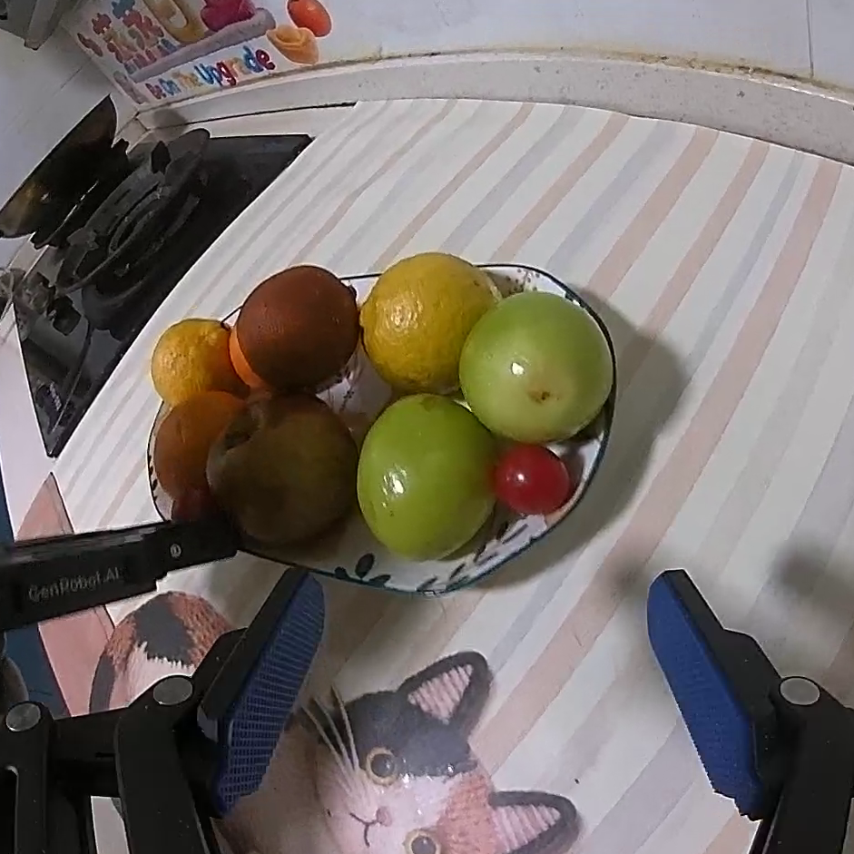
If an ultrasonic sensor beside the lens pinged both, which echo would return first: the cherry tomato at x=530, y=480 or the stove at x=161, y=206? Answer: the cherry tomato
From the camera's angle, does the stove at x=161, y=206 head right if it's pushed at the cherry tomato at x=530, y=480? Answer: yes
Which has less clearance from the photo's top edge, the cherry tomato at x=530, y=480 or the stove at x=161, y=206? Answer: the stove
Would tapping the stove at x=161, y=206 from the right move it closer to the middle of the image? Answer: no
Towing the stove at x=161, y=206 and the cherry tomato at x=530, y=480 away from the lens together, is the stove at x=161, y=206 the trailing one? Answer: no
